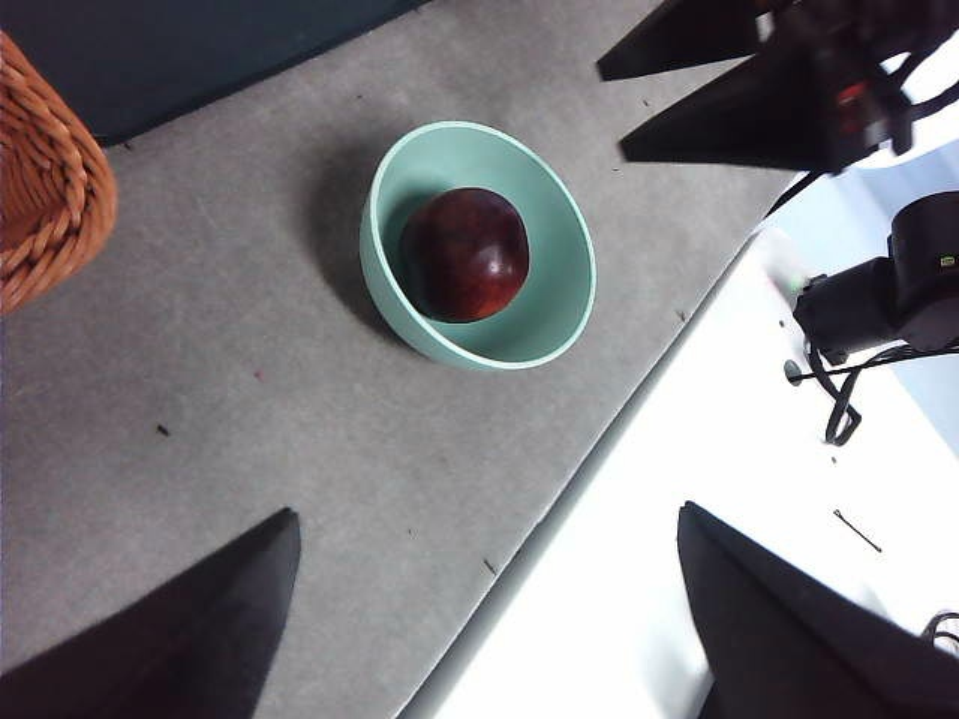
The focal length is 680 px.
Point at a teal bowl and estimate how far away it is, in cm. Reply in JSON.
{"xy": [444, 156], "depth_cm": 34.2}
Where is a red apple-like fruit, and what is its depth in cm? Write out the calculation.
Location: (465, 247)
Edges: (464, 189), (464, 321)
Size in pixels = 321 − 189 = 132 px
Actual size ≈ 6.0 cm
Depth = focal length × actual size ÷ size in pixels = 680 × 6.0 ÷ 132 = 30.9 cm
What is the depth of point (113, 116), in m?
0.285
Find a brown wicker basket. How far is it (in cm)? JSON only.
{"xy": [57, 187], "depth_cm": 21.6}
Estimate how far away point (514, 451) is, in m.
0.354
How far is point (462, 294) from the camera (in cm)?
30.8
